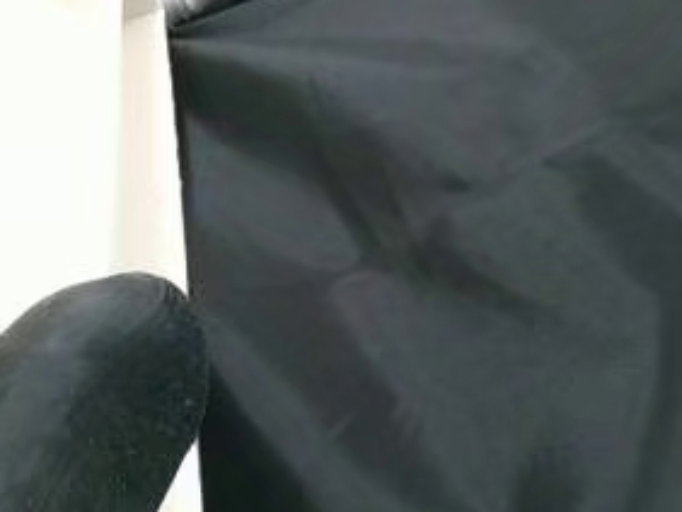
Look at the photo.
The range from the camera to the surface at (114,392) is 8cm.
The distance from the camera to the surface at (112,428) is 8cm.
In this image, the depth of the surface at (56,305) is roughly 9cm.
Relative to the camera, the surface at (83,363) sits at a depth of 8cm.
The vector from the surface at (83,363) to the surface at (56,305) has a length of 1cm.
